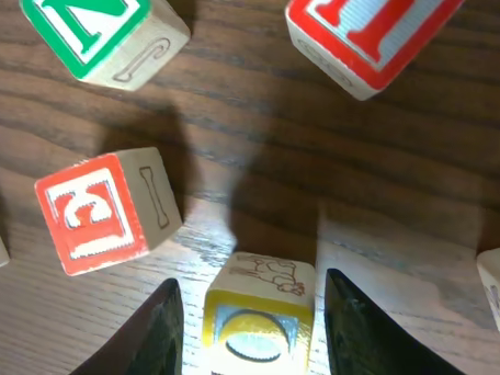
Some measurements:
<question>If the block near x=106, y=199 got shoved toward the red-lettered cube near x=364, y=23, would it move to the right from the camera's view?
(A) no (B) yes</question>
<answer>(B) yes</answer>
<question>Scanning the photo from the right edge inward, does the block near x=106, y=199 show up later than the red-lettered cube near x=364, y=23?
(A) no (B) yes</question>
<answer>(B) yes</answer>
